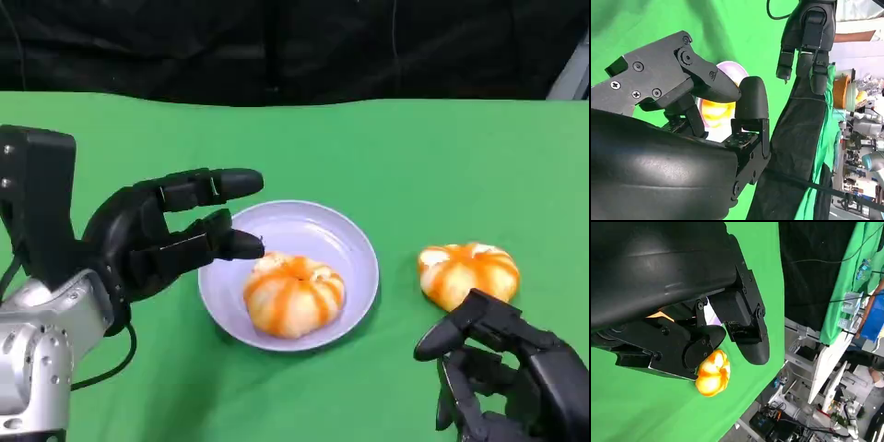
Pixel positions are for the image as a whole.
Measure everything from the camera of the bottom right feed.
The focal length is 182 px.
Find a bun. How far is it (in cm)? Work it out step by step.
Location: (712, 373)
Edge pixels: (708, 397), (720, 349)
Size in pixels = √((720 - 708)² + (397 - 349)²) = 49 px
True size ≈ 10.5 cm
Distance = focal length × true size / size in pixels = 182 × 10.5 / 49 = 39.0 cm
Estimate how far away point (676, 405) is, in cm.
38.5
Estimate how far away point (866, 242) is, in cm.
67.6
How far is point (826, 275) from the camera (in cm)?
74.6
